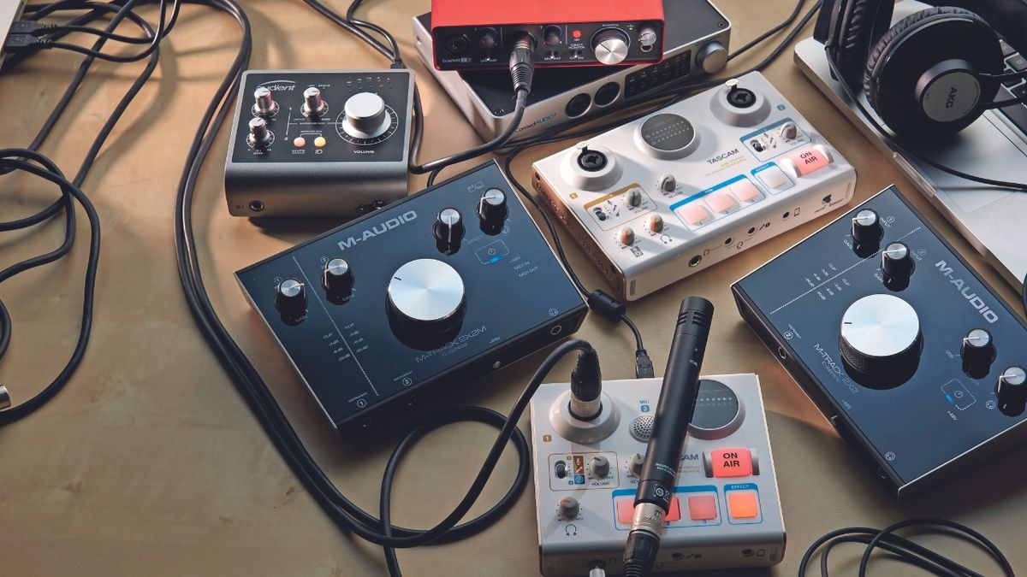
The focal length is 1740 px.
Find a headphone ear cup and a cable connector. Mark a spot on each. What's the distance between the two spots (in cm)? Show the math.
Headphone ear cup: pixel (920, 59), depth ≈ 116.5 cm
Cable connector: pixel (586, 386), depth ≈ 104.8 cm
Difference across the image ≈ 31.2 cm
Depth difference = 116.5 - 104.8 = 11.7 cm
Distance = √(difference across the image² + depth difference²) = √(31.2² + 11.7²) = 33.3 cm
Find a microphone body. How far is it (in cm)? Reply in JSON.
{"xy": [667, 434], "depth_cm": 103.4}
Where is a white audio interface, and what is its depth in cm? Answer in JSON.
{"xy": [692, 183], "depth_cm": 119.9}
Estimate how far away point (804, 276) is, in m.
1.138
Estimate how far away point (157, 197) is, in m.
1.258
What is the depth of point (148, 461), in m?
1.117
